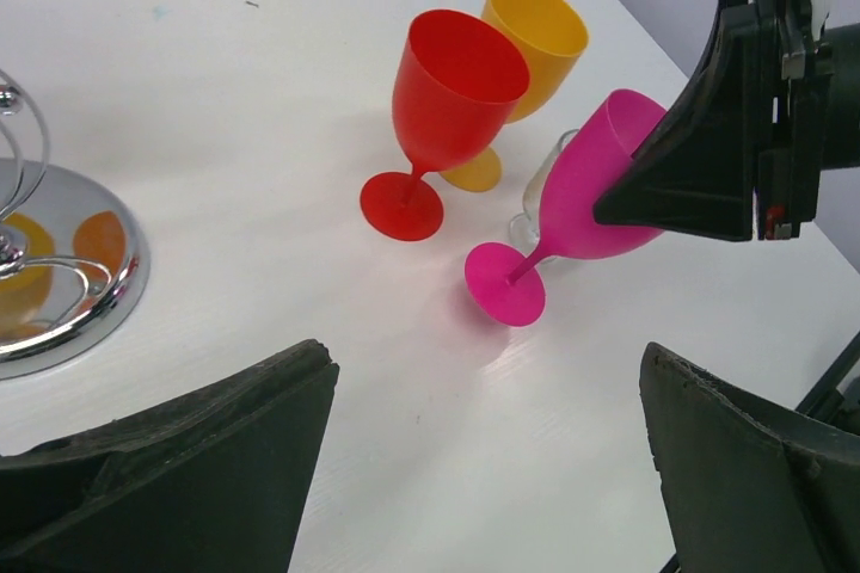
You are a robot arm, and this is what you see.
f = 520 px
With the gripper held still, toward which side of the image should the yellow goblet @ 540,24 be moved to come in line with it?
Left
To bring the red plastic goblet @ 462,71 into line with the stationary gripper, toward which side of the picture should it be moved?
Right
